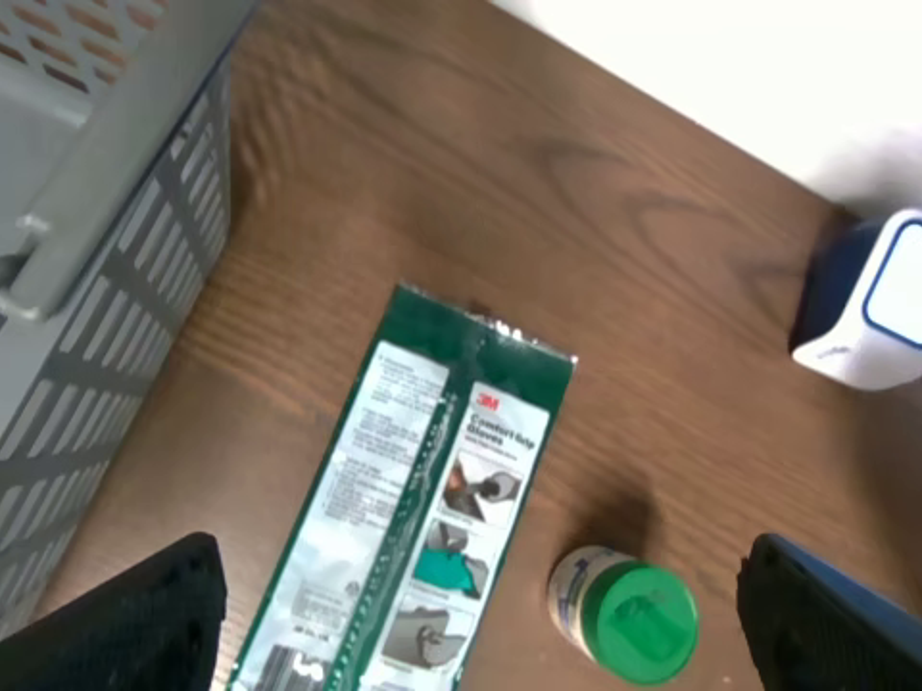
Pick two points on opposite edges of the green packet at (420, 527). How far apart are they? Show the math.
Real size ≈ 13.3 cm
Opposite edges: (313, 483), (501, 562)
Size in pixels = √((501 − 313)² + (562 − 483)²) = 204 px
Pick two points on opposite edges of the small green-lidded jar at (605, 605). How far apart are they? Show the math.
Real size ≈ 9.9 cm
Opposite edges: (550, 577), (695, 650)
Size in pixels = √((695 − 550)² + (650 − 577)²) = 162 px
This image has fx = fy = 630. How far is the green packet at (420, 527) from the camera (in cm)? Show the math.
Distance = focal length × real size / size in pixels = 630 × 13.3 / 204 = 41.1 cm
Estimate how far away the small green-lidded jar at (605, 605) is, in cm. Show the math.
Distance = focal length × real size / size in pixels = 630 × 9.9 / 162 = 38.5 cm
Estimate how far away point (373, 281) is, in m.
0.435
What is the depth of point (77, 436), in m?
0.250
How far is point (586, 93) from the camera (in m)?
0.503
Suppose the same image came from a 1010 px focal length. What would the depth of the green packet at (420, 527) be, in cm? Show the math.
Distance = focal length × real size / size in pixels = 1010 × 13.3 / 204 = 65.8 cm
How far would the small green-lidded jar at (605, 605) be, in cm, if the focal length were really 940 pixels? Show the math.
Distance = focal length × real size / size in pixels = 940 × 9.9 / 162 = 57.4 cm
